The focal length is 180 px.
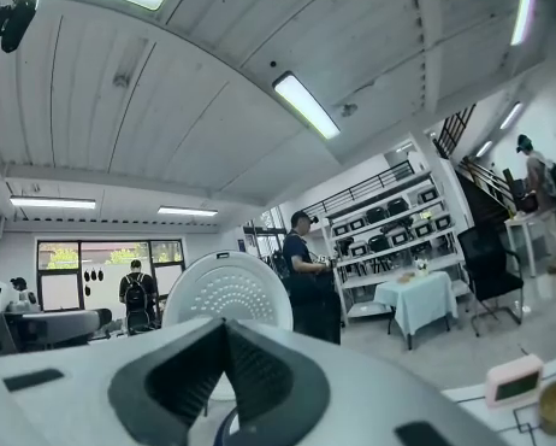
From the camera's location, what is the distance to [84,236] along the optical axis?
2430 millimetres

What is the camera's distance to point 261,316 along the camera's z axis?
34.5cm

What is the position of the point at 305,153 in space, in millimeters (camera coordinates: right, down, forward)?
(476, -1138, 3011)

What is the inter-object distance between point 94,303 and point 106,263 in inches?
36.55

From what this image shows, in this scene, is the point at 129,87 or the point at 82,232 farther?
the point at 82,232

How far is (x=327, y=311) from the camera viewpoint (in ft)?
3.368

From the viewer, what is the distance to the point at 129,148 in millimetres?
1584

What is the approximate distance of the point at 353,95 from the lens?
6.851ft

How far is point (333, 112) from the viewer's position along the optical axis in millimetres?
2300

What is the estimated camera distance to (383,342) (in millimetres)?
1941

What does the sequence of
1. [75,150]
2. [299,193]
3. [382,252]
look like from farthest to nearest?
[299,193], [382,252], [75,150]

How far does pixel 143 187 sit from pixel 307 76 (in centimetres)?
252.0

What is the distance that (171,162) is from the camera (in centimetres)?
211.7

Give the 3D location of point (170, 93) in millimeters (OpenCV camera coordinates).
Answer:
(-897, -1216, 1270)

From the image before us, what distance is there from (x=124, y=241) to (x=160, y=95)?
3.584 meters

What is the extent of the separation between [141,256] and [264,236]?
3.396 m

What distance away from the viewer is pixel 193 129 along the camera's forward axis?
70.28 inches

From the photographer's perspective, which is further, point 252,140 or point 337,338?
point 252,140

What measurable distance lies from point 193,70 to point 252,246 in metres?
4.349

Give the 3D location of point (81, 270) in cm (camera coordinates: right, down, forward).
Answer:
(-397.0, 97.9, 227.3)

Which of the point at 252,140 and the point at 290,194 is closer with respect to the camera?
the point at 252,140

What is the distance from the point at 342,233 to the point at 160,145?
3031 mm

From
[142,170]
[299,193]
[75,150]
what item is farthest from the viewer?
[299,193]
